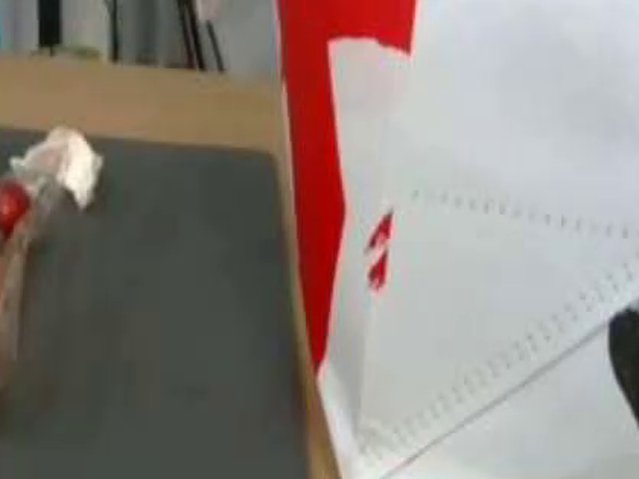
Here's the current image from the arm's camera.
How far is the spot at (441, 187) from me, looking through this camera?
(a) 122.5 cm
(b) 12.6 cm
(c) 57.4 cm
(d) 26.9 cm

(d)

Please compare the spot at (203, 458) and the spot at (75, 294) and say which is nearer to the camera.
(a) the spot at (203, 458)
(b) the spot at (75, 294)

(a)

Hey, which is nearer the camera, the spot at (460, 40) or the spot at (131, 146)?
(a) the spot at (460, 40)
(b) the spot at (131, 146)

(a)

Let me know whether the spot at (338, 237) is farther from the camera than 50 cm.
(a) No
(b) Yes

(a)

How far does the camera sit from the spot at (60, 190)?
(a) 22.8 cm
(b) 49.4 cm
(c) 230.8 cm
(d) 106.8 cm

(b)

